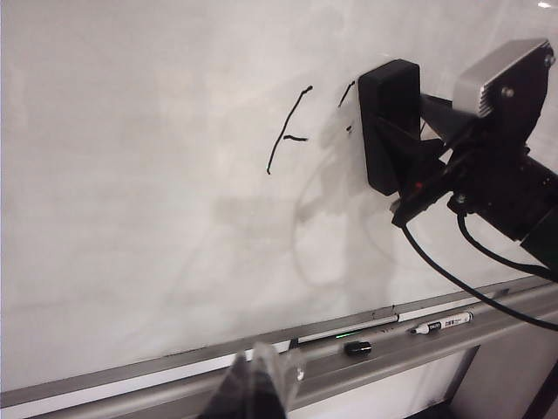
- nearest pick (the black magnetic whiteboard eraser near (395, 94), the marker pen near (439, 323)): The black magnetic whiteboard eraser
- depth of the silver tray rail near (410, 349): 55.8 centimeters
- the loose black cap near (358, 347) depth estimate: 52.8 centimeters
